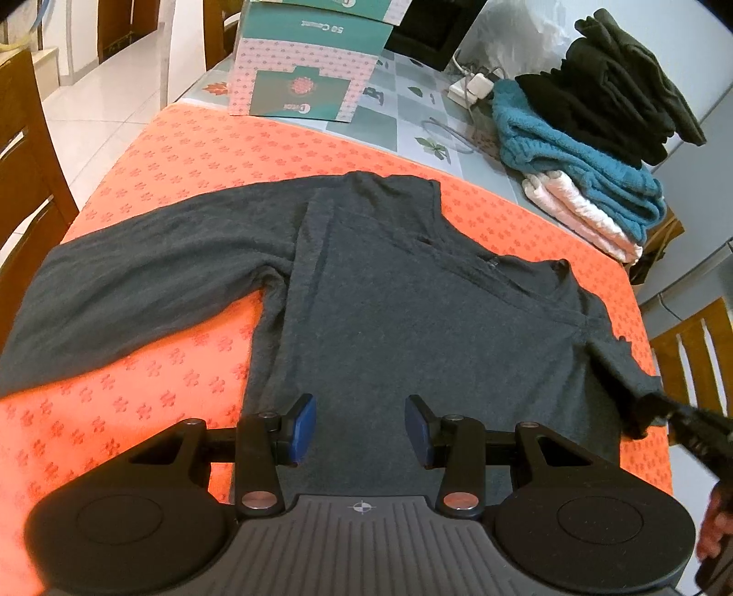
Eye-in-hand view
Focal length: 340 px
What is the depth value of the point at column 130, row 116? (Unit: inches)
51.1 in
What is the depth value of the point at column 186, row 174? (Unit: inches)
10.9 in
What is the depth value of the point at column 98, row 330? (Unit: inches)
7.1 in
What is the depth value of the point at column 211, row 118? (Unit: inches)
12.7 in
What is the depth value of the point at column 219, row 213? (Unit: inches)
10.4 in
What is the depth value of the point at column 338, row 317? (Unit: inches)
10.0 in
